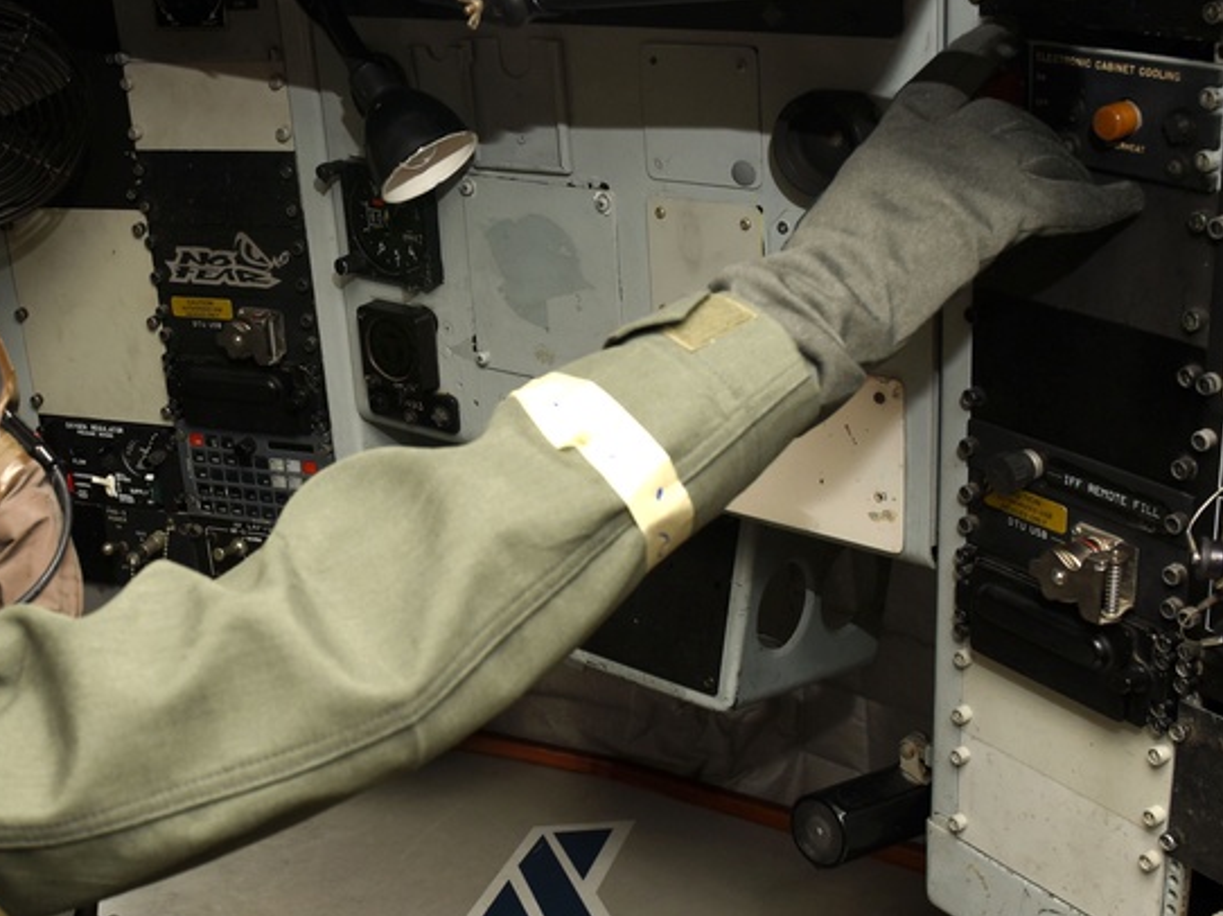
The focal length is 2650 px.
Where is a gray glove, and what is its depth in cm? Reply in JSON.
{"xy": [919, 215], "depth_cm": 116.3}
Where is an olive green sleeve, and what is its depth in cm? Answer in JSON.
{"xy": [323, 635], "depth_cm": 104.2}
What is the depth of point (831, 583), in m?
1.64
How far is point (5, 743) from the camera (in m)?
1.03
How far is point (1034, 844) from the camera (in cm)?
133.9
